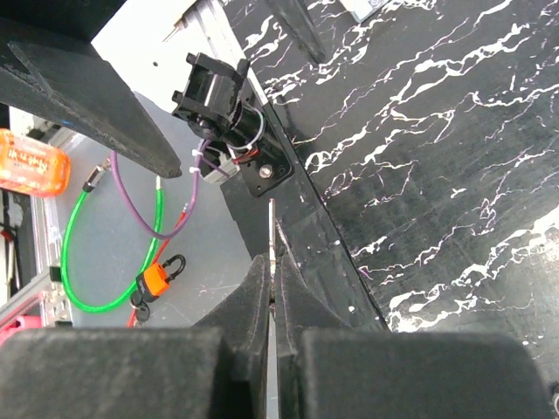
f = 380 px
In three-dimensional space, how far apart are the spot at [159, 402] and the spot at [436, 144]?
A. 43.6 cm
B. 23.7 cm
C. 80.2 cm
A
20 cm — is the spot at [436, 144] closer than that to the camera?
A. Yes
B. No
B
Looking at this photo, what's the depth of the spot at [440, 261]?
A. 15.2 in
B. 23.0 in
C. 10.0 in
A
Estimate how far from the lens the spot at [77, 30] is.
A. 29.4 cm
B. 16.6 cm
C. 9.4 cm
B
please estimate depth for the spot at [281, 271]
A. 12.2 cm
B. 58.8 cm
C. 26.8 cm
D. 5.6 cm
A
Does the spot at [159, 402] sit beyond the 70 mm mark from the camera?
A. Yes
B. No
B
